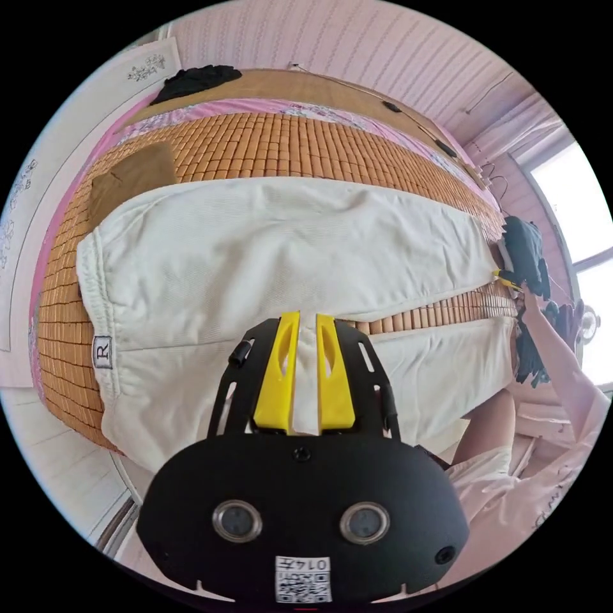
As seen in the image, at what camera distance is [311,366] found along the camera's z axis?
0.696 ft

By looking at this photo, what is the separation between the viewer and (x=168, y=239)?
19.2 centimetres

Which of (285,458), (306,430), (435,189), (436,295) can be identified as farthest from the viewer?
(435,189)

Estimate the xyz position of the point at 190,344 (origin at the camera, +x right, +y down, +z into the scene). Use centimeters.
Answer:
(-15.0, 4.0, 19.6)

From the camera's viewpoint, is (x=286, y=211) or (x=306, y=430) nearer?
(x=306, y=430)

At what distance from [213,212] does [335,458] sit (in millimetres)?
292

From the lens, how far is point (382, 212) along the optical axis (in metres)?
0.307

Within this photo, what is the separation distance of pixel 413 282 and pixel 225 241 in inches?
13.12

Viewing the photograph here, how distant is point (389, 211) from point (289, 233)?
0.221m

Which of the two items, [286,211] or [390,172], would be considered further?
[390,172]

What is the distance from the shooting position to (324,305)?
25.0 centimetres

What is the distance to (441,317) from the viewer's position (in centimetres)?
33.2

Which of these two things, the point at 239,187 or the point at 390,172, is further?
the point at 390,172

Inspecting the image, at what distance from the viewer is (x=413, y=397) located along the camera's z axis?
0.884 feet

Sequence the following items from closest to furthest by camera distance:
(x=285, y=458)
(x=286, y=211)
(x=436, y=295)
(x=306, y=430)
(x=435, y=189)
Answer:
(x=285, y=458), (x=306, y=430), (x=286, y=211), (x=436, y=295), (x=435, y=189)

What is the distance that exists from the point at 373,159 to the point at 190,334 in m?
0.604

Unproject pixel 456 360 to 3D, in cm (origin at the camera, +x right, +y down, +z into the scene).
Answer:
(32.9, 10.6, 31.0)

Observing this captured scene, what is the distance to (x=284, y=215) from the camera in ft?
0.833

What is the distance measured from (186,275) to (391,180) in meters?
0.527

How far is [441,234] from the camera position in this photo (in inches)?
13.99

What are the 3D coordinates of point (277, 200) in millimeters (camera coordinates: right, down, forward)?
(-50, -175, 247)

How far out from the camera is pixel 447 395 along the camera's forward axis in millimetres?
294
